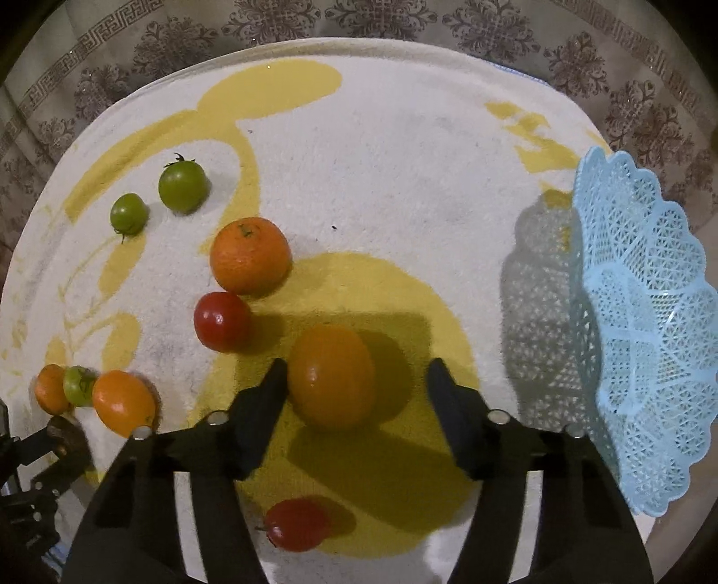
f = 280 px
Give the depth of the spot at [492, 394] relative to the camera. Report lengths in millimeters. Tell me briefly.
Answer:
Maybe 113 mm.
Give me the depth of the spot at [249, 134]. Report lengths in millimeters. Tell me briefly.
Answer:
About 174 mm from the camera.
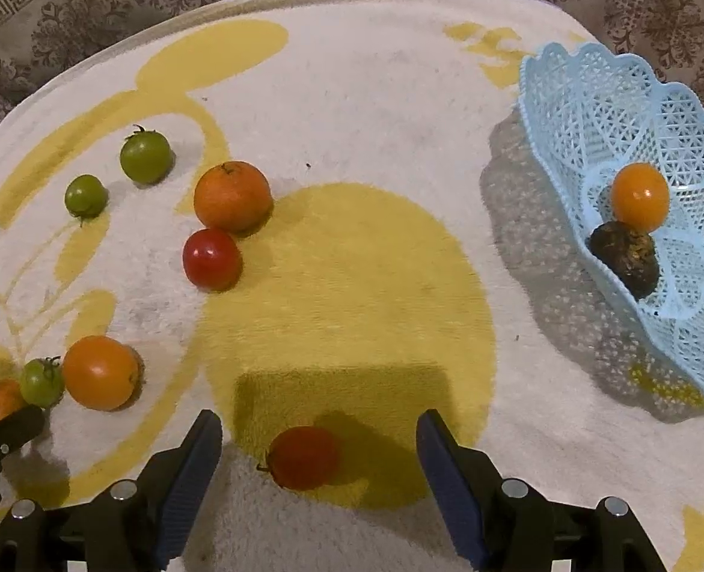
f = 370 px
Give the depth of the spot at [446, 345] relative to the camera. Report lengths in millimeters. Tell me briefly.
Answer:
Maybe 154 mm.
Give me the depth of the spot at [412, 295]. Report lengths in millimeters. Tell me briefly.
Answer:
About 164 mm from the camera.
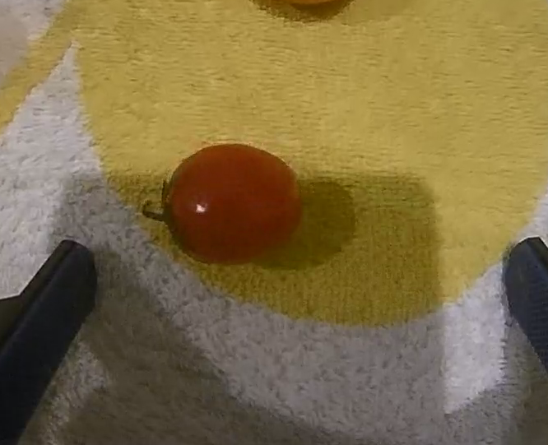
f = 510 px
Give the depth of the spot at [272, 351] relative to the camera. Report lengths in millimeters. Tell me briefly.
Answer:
Maybe 112 mm.
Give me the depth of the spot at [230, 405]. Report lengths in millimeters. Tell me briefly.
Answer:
About 111 mm from the camera.
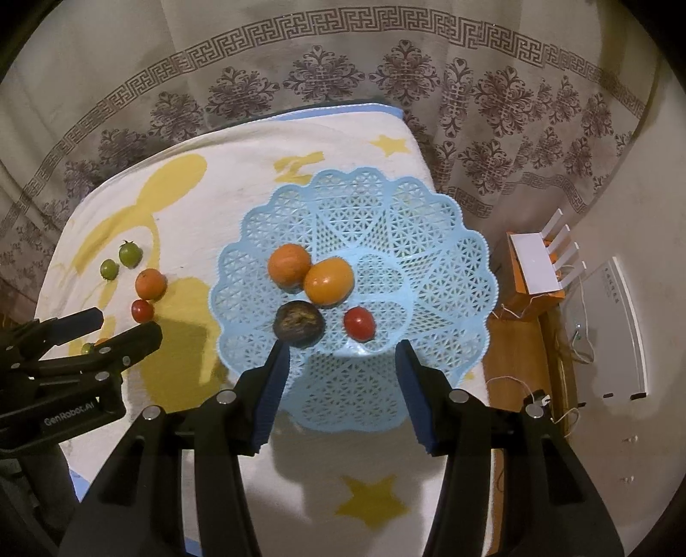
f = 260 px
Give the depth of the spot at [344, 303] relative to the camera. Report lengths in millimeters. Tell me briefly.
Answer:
Maybe 229 mm.
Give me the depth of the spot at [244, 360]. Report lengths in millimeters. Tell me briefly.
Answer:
About 176 mm from the camera.
